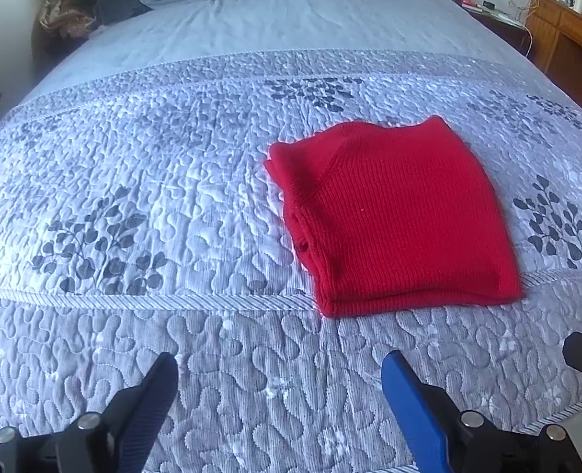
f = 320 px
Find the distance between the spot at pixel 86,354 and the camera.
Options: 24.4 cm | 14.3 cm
24.4 cm
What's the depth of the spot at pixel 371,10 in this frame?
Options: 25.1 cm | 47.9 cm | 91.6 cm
91.6 cm
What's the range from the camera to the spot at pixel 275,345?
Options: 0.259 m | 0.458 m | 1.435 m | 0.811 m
0.259 m
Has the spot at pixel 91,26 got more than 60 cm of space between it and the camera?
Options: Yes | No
Yes
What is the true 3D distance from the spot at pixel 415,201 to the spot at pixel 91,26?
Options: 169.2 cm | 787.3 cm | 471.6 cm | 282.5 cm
169.2 cm
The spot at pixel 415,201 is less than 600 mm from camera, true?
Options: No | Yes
Yes
